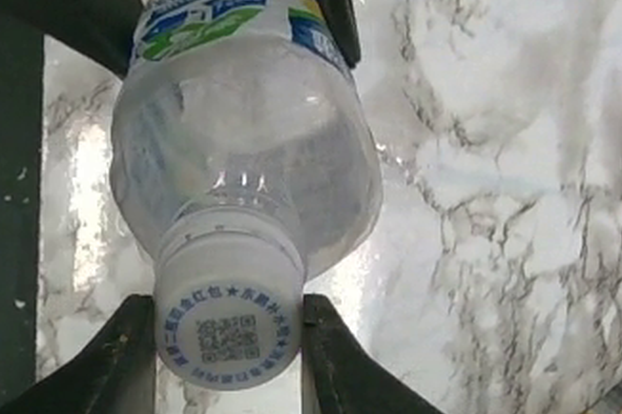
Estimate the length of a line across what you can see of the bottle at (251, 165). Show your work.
True size ≈ 6.3 cm
Edges: (118, 204), (368, 133)
Size in the image = sqrt((368 - 118)^2 + (204 - 133)^2) = 260 px
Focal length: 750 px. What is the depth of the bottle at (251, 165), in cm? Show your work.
Depth = focal length * true size / size in the image = 750 * 6.3 / 260 = 18.2 cm
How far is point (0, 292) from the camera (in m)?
0.398
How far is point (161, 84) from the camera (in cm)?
17.5
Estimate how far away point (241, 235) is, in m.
0.142
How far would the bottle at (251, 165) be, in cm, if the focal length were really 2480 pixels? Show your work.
Depth = focal length * true size / size in the image = 2480 * 6.3 / 260 = 60.1 cm
